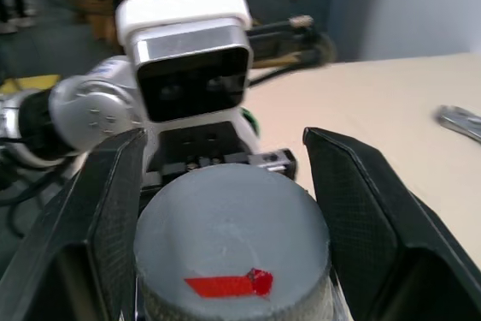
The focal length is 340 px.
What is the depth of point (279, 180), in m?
0.094
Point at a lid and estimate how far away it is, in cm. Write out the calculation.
Pixel: (233, 252)
Endpoints: (134, 248), (329, 248)
Apparent size = 329 - 134 = 195 px
Actual size: about 4.5 cm
Depth = focal length * actual size / apparent size = 340 * 4.5 / 195 = 7.8 cm
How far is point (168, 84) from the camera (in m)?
0.123
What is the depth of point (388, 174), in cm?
6.9
